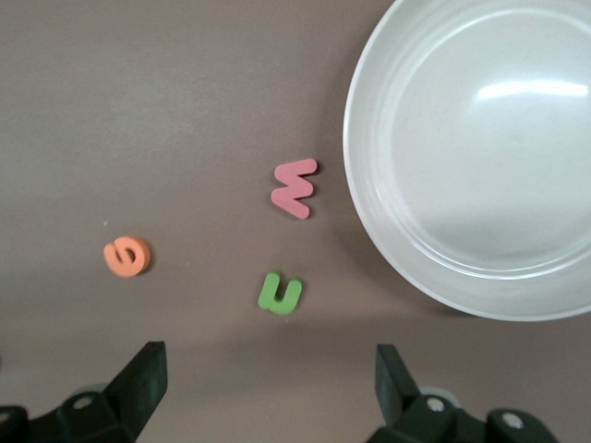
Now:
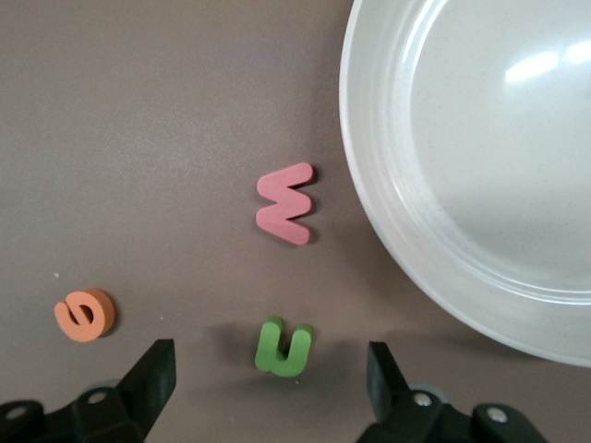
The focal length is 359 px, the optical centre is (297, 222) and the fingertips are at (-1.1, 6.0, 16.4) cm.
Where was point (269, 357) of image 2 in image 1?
[269, 299]
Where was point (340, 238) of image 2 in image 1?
[330, 216]
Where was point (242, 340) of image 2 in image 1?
[249, 284]
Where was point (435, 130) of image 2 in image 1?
[407, 147]
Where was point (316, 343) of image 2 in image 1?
[305, 292]
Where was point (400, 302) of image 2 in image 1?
[369, 266]
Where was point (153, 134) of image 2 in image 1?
[195, 121]
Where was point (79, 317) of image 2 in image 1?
[124, 257]
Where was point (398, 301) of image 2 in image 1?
[367, 265]
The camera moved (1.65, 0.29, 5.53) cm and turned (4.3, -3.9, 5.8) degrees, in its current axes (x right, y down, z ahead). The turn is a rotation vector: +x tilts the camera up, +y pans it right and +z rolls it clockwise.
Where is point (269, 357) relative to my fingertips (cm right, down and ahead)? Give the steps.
Match in image 1: (269, 299)
Lens distortion: small
With the camera's turn undone = (269, 299) rotated by (-4.3, 3.9, -5.8) degrees = (303, 329)
Disparity in x = 303 − 269 = 34 px
Pixels from centre = 303 − 297 = 6 px
Depth = (focal length × move right − pixels from centre × move ahead) ÷ disparity = (359 × 1.65 − 6 × 5.53) ÷ 34 = (592.35 − 33.18) ÷ 34 = 559.17 ÷ 34 = 16.4 cm
Right of the camera = (x − centre x) × depth ÷ focal length = (269 − 297) × 16.4 ÷ 359 = -1.3 cm
Down from the camera = (y − centre y) × depth ÷ focal length = (357 − 222) × 16.4 ÷ 359 = 6.2 cm
From the fingertips = (right, down, depth) − fingertips = (-1.3, 6.2, 16.4) − (-1.1, 6.0, 16.4) = (-0.2, 0.2, 0.0) cm
Between the fingers? yes
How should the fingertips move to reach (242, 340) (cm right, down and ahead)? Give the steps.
Match in image 1: (249, 284)
Lens distortion: small
With the camera's turn undone = (249, 284) rotated by (-4.3, 3.9, -5.8) degrees = (281, 315)
Disparity in x = 281 − 242 = 39 px
Pixels from centre = 281 − 297 = -16 px
Depth = (focal length × move right − pixels from centre × move ahead) ÷ disparity = (359 × 1.65 − (-16) × 5.53) ÷ 39 = (592.35 − (-88.48)) ÷ 39 = 680.83 ÷ 39 = 17.5 cm
Right of the camera = (x − centre x) × depth ÷ focal length = (242 − 297) × 17.5 ÷ 359 = -2.7 cm
Down from the camera = (y − centre y) × depth ÷ focal length = (340 − 222) × 17.5 ÷ 359 = 5.8 cm
From the fingertips = (right, down, depth) − fingertips = (-2.7, 5.8, 17.5) − (-1.1, 6.0, 16.4) = (-1.6, -0.2, 1.1) cm
Between the fingers? maybe
